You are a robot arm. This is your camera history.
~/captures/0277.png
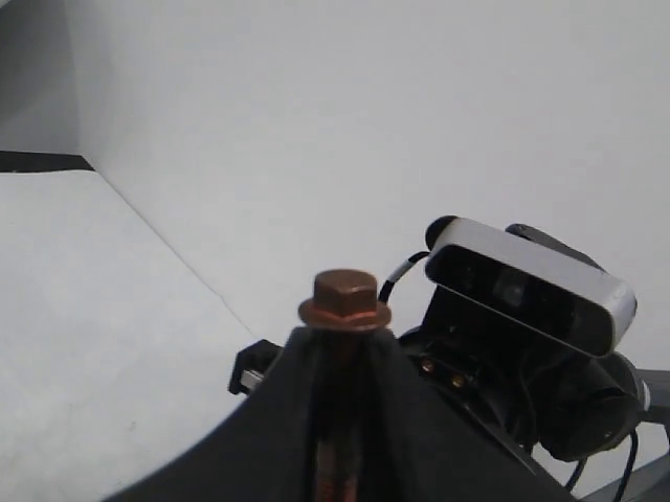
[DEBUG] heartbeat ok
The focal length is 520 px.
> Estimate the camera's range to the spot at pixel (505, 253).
20.1 centimeters
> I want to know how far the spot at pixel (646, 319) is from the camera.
60.1 centimeters
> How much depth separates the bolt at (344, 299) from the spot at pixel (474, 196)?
54.1 centimeters
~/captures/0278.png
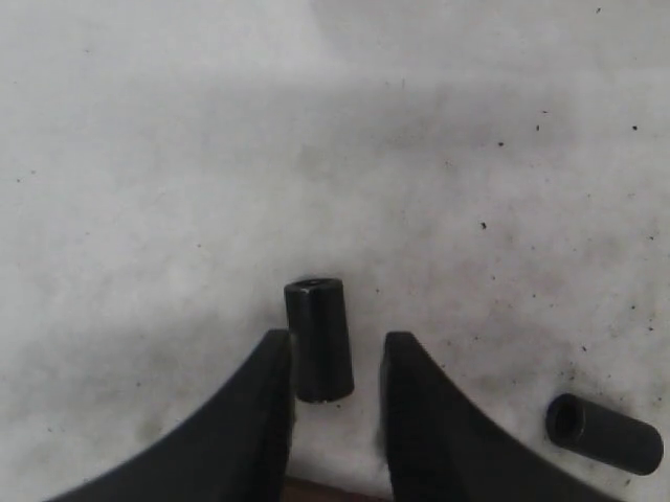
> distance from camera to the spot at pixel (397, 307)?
16.9 centimeters
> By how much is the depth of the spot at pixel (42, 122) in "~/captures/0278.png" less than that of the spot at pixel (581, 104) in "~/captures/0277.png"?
44.0 centimeters
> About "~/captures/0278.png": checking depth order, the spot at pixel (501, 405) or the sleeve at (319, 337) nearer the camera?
the sleeve at (319, 337)
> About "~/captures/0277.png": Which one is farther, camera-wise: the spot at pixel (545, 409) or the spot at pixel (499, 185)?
the spot at pixel (499, 185)
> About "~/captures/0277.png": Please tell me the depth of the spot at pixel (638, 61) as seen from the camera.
56.5 centimeters
